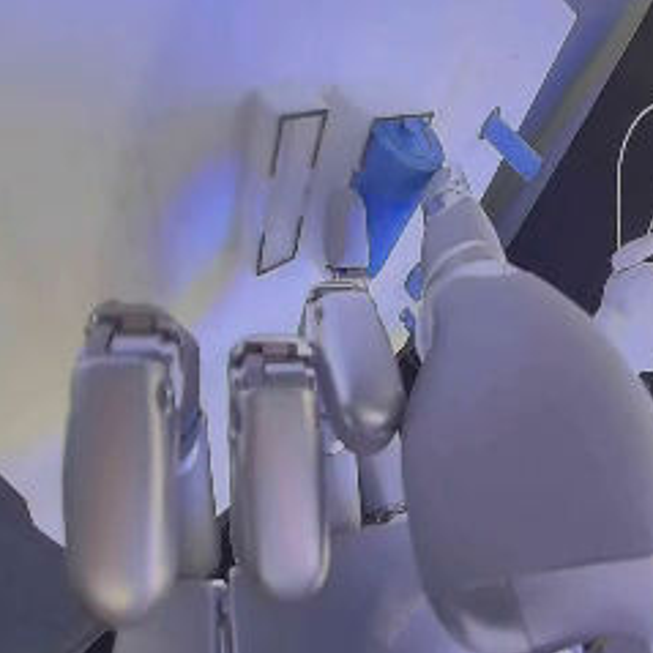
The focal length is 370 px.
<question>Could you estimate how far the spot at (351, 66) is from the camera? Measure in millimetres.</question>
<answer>Looks like 116 mm.</answer>
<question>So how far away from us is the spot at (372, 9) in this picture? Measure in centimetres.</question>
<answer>Looks like 10.4 cm.</answer>
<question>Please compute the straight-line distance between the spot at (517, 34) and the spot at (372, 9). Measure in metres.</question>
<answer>About 0.130 m, straight-line.</answer>
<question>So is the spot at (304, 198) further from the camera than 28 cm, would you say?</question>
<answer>no</answer>
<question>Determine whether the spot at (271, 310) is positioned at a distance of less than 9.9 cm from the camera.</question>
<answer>no</answer>
